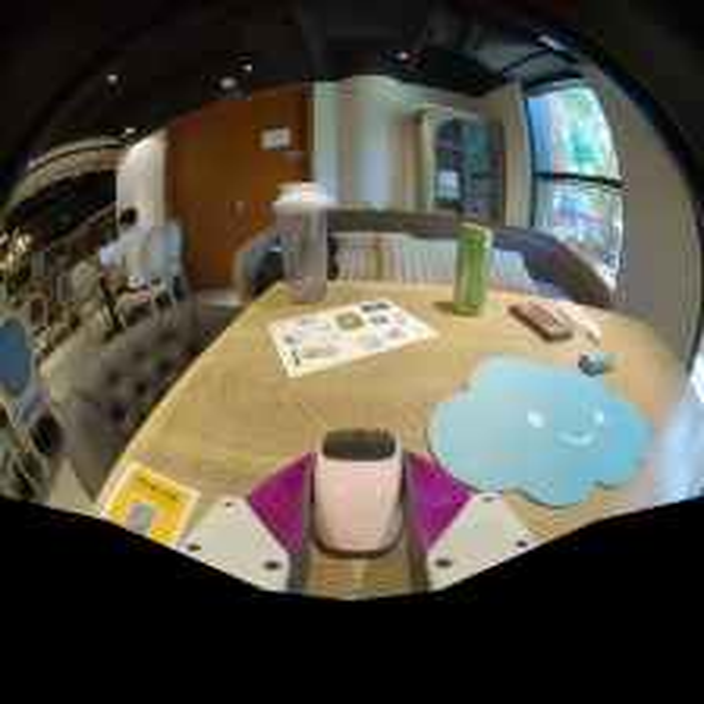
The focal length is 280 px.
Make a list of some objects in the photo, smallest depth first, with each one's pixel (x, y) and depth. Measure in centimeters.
- blue cloud-shaped mat: [529, 429], 21.8 cm
- white sticker sheet: [319, 341], 37.5 cm
- green bottle: [476, 243], 37.6 cm
- clear plastic bottle: [300, 209], 38.9 cm
- black and red box: [535, 319], 40.4 cm
- white pen: [564, 306], 46.2 cm
- striped cushion: [410, 259], 117.4 cm
- striped cushion: [356, 256], 129.6 cm
- glass door cabinet: [460, 155], 196.0 cm

